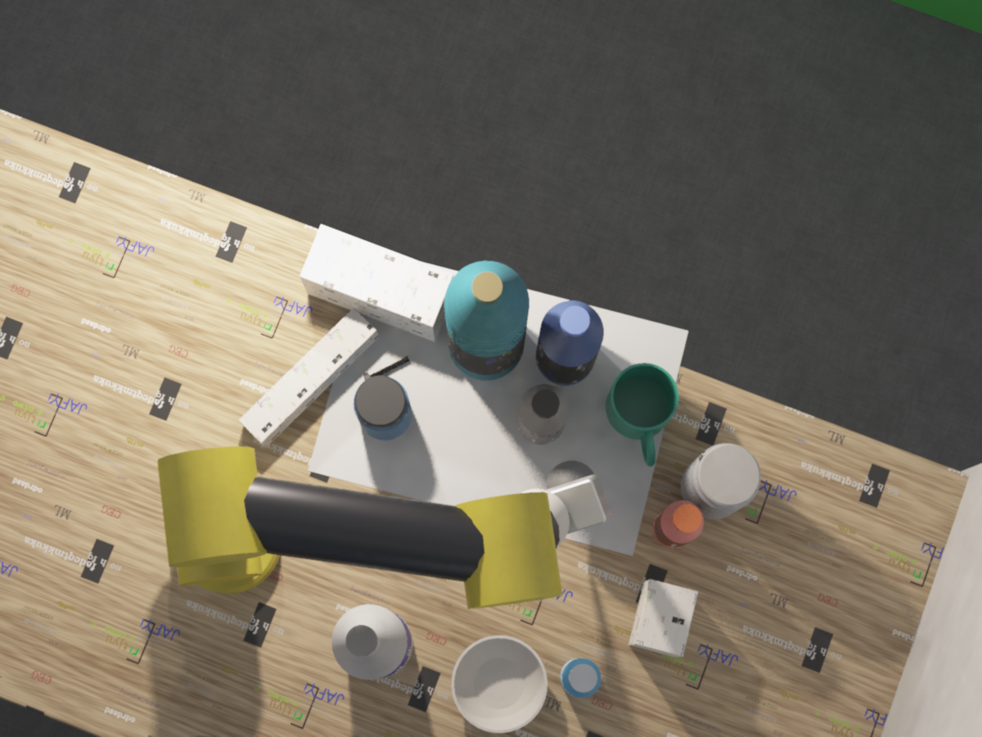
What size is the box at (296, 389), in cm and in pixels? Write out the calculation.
Actual span ≈ 18.1 cm
Opposite edges: (252, 433), (367, 321)
Apparent span = √((367 − 252)² + (433 − 321)²) = 161 px
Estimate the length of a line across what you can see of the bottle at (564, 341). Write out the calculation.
Actual span ≈ 6.6 cm
Opposite edges: (538, 336), (599, 349)
Apparent span = √((599 − 538)² + (349 − 336)²) = 62 px
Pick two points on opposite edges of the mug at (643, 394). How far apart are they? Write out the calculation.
Actual span ≈ 8.7 cm
Opposite edges: (627, 437), (656, 365)
Apparent span = √((656 − 627)² + (437 − 365)²) = 78 px
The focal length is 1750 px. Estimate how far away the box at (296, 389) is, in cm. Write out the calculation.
Distance = focal length × actual span / apparent span = 1750 × 18.1 / 161 = 196.7 cm
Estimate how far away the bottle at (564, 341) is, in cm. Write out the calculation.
Distance = focal length × actual span / apparent span = 1750 × 6.6 / 62 = 186.3 cm
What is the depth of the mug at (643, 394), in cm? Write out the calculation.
Distance = focal length × actual span / apparent span = 1750 × 8.7 / 78 = 195.2 cm
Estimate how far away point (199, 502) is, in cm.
156.3
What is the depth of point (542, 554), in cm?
161.6
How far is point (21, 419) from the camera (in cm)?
201.1
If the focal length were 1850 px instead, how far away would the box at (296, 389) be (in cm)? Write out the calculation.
Distance = focal length × actual span / apparent span = 1850 × 18.1 / 161 = 208.0 cm
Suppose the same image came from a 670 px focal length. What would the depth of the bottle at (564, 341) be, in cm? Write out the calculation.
Distance = focal length × actual span / apparent span = 670 × 6.6 / 62 = 71.3 cm
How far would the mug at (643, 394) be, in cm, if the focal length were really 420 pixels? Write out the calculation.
Distance = focal length × actual span / apparent span = 420 × 8.7 / 78 = 46.8 cm
